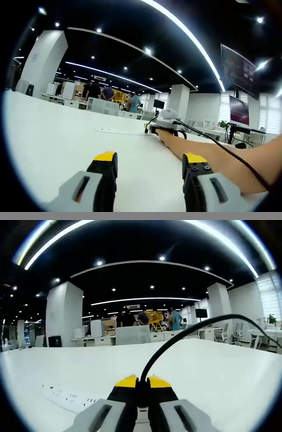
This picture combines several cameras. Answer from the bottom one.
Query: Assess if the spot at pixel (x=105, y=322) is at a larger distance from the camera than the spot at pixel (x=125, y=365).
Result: yes
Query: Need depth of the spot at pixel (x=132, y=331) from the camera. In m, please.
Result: about 1.22 metres
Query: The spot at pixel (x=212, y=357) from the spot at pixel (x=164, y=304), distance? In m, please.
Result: about 5.56 metres
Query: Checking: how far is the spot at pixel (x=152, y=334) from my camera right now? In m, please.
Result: about 2.10 metres
